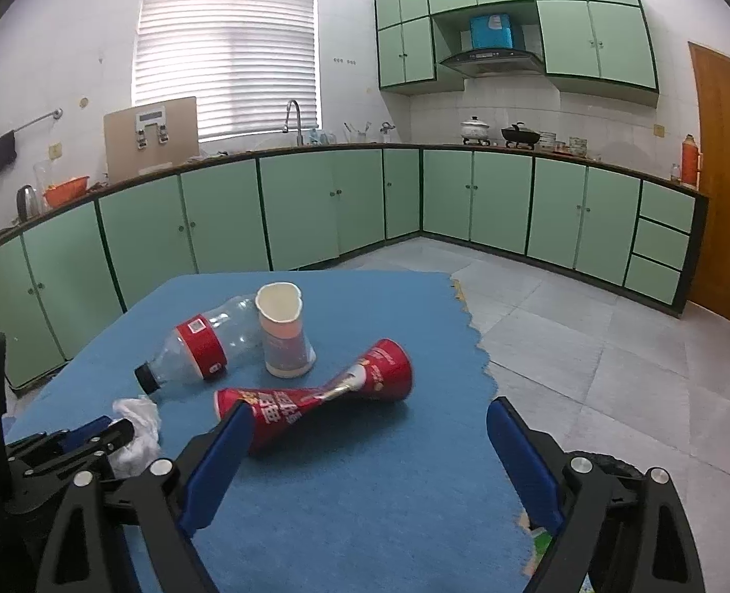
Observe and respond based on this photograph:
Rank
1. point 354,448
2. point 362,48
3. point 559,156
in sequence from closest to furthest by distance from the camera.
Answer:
point 354,448
point 559,156
point 362,48

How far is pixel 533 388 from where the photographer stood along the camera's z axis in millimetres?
917

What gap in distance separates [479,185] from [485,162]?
17.9 centimetres

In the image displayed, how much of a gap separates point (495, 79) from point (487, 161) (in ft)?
3.16

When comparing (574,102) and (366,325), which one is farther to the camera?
(574,102)

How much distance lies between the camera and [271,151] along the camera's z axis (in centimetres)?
152.2

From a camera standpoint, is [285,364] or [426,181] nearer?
[285,364]

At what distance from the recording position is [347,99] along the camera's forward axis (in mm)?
2284

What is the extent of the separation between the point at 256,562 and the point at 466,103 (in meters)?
3.06

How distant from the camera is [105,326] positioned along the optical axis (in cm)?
115.4

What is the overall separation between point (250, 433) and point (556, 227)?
2.10 meters

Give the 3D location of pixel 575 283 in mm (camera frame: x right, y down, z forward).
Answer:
(1326, -97, 1662)

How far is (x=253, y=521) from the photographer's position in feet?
0.50

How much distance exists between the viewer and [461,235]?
2293mm

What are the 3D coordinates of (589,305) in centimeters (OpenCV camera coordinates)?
(122.9, 3.4, 140.4)

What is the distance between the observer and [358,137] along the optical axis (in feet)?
8.11

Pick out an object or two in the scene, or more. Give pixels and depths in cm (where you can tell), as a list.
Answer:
- mat [370, 502]: 16.6 cm
- black trash bin [611, 463]
- can [319, 400]: 18.7 cm
- tissue [137, 424]: 18.1 cm

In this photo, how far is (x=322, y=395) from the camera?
19.0 centimetres
